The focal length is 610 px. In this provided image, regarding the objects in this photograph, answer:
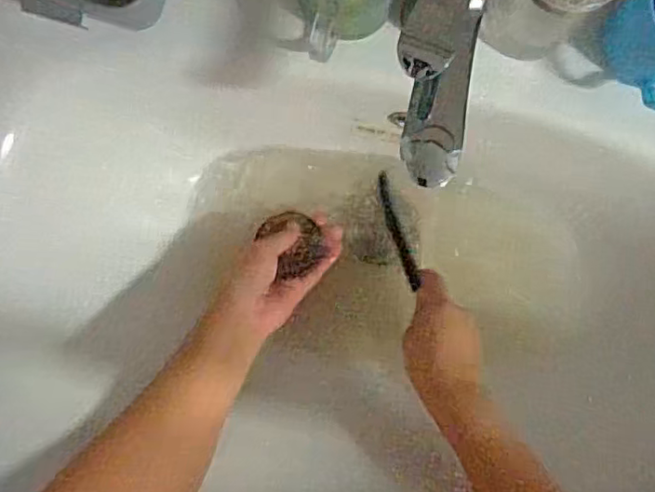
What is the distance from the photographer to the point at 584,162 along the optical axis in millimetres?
538

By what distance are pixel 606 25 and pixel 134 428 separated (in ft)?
1.458

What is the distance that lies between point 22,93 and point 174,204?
15.4 cm

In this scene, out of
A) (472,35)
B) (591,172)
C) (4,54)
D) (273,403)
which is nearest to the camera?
(472,35)

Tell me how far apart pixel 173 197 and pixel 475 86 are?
30.2 centimetres

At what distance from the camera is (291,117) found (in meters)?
0.581

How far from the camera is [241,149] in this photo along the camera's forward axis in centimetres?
59.2

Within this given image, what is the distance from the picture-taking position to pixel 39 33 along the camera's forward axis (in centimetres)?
49.2

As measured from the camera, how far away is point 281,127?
23.07 inches

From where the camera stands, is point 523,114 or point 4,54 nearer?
point 4,54

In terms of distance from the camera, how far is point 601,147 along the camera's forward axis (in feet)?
1.722

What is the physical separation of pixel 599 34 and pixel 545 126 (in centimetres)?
11.8

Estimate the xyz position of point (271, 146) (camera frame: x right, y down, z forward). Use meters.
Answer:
(-0.053, -0.099, 0.594)

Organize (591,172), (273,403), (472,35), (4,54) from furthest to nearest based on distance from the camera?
1. (273,403)
2. (591,172)
3. (4,54)
4. (472,35)

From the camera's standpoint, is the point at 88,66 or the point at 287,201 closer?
the point at 88,66

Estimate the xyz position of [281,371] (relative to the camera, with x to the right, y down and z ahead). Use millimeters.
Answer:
(-40, 115, 599)

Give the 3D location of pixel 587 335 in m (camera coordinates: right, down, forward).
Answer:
(0.254, 0.086, 0.579)

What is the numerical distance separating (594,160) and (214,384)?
14.85 inches

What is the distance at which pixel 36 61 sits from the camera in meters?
0.499

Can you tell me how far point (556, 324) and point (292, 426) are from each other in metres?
0.273

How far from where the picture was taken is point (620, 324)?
1.825 feet

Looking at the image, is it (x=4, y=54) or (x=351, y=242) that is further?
(x=351, y=242)

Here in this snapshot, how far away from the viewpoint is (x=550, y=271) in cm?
58.9
